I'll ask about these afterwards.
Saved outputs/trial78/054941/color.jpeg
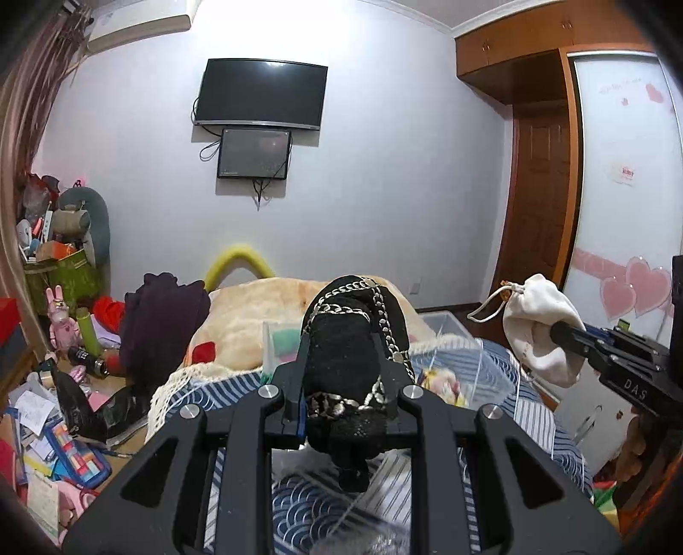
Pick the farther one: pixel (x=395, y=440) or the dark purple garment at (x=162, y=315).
the dark purple garment at (x=162, y=315)
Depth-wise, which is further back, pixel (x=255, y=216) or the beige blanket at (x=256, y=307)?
pixel (x=255, y=216)
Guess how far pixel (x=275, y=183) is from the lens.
about 144 centimetres
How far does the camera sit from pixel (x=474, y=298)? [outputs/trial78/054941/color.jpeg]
about 233 centimetres
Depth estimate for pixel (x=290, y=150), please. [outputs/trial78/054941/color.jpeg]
about 139 centimetres
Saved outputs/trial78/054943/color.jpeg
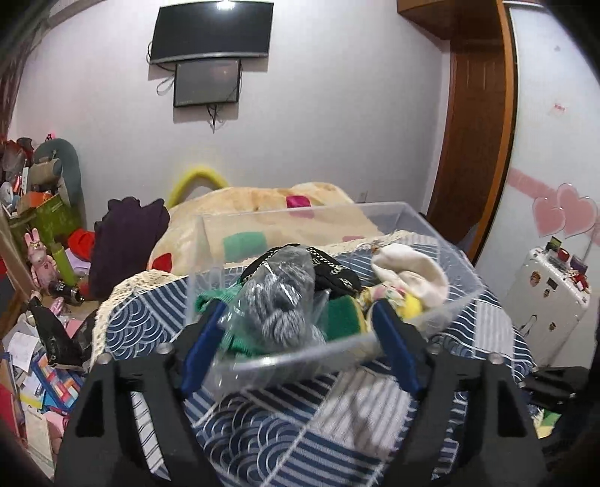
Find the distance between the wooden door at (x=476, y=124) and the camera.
about 139 centimetres
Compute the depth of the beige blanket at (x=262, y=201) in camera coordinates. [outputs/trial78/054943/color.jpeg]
about 74 centimetres
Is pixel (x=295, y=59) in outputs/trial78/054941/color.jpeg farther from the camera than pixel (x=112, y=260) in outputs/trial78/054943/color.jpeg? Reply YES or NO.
YES
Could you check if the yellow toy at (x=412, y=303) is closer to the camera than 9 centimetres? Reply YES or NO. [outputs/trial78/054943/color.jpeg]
NO
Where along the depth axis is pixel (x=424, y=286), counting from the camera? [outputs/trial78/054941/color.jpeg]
about 205 centimetres
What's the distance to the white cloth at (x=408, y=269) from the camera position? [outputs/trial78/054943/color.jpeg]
about 23 centimetres
